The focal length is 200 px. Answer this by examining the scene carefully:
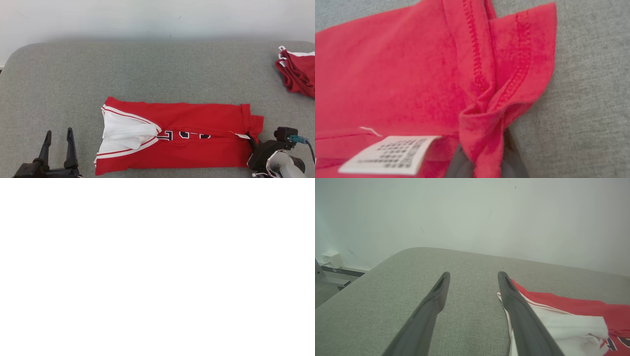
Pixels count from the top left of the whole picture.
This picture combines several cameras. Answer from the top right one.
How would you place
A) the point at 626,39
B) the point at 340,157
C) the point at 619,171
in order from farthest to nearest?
the point at 340,157 → the point at 626,39 → the point at 619,171

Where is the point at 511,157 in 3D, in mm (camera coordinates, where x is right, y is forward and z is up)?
(14, 74, -26)

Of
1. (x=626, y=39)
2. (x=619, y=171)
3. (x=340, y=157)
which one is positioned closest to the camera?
(x=619, y=171)

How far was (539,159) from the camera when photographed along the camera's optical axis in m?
0.09

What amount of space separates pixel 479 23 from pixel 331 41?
108mm

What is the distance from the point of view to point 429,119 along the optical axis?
0.11m

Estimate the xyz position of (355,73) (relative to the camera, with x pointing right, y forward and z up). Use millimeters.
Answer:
(-71, 133, 9)

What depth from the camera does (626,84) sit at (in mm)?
87

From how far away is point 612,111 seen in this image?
0.276 feet

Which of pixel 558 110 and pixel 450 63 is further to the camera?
pixel 450 63

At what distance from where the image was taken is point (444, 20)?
123mm

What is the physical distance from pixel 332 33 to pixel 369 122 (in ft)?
0.26

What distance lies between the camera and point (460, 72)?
108 millimetres

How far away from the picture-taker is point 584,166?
80 millimetres

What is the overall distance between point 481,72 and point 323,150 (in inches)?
4.08

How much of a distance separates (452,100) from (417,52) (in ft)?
0.12

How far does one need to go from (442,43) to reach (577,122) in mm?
82

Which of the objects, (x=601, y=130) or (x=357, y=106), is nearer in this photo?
(x=601, y=130)

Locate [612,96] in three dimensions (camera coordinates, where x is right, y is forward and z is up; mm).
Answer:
(63, 87, -3)

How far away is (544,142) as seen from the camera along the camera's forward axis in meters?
0.09

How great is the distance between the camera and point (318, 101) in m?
0.14

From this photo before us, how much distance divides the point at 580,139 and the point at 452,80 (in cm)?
6.9

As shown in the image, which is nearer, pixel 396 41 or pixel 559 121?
pixel 559 121
